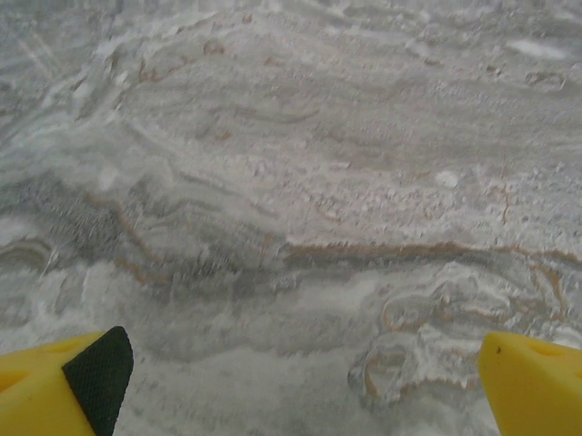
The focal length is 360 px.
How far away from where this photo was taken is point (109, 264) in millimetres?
170

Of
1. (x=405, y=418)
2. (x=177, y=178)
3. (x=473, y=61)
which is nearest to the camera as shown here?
(x=405, y=418)

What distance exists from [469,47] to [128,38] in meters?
0.225

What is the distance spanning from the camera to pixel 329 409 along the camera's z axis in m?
0.138

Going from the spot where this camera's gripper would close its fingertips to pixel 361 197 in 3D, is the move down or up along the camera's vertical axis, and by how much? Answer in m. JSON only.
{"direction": "up", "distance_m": 0.045}

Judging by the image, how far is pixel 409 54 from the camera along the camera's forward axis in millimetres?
220

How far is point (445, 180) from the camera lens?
180 mm

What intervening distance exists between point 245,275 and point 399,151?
0.336 ft

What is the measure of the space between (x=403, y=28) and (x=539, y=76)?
0.284ft

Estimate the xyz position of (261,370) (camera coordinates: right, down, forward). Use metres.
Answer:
(-0.014, 0.062, 0.146)

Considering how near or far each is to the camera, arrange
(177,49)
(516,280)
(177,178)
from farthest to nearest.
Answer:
(177,49)
(177,178)
(516,280)

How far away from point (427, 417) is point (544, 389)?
79 millimetres

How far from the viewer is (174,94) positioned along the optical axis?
0.712 ft

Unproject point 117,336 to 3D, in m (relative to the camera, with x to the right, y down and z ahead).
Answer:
(-0.045, 0.030, 0.089)

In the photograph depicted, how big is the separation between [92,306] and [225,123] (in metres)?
0.116

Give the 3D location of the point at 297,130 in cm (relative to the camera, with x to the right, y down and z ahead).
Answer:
(0.1, -4.9, 19.9)

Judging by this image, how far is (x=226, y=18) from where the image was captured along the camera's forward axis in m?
0.246

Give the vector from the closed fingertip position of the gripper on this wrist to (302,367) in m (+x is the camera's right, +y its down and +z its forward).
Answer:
(0.002, 0.026, 0.052)

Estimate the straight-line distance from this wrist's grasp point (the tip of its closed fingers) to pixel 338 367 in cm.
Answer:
6.0

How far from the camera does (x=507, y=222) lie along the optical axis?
16.7cm

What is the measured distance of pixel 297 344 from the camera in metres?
0.149

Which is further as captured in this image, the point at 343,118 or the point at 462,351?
the point at 343,118

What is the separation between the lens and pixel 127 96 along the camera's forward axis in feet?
0.718

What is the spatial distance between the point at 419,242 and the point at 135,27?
239 millimetres

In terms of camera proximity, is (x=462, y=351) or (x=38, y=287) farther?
(x=38, y=287)

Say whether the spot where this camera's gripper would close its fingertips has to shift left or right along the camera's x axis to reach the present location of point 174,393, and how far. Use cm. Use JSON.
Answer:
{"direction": "left", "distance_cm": 5.0}

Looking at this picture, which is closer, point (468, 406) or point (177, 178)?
point (468, 406)
